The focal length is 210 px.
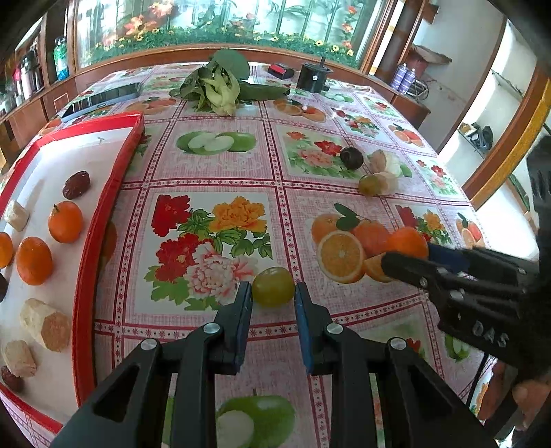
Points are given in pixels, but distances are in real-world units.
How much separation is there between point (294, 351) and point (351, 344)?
0.059m

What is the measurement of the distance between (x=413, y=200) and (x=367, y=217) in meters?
0.102

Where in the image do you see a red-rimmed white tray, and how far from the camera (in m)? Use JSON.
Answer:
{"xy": [113, 193], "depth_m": 0.131}

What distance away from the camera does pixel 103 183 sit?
0.486 ft

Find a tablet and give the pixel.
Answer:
(103, 98)

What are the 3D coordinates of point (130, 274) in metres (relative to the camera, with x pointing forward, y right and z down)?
(0.118, -0.097, 0.028)

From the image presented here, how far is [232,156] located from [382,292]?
0.605 feet

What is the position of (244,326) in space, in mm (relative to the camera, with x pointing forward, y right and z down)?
(86, -13, 41)

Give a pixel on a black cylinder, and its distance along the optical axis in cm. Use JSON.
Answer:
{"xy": [313, 76], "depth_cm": 34.7}

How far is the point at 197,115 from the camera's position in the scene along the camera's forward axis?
23.6 cm

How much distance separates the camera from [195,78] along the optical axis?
0.235 meters

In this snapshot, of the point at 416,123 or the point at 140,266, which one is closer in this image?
the point at 140,266

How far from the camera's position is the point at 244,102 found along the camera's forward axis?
279 mm

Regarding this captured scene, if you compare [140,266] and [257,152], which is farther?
[257,152]

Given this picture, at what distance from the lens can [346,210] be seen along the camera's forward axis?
19.1 centimetres

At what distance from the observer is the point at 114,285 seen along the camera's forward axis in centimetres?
11.1

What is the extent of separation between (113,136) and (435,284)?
1.083 ft

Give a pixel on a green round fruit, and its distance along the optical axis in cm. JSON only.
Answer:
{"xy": [273, 285], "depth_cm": 11.5}

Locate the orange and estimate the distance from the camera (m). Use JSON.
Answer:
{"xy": [408, 241], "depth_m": 0.126}

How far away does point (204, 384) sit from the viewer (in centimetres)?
5.0

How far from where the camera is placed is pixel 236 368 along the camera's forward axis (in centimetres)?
6.6

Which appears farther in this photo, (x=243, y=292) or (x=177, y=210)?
(x=177, y=210)
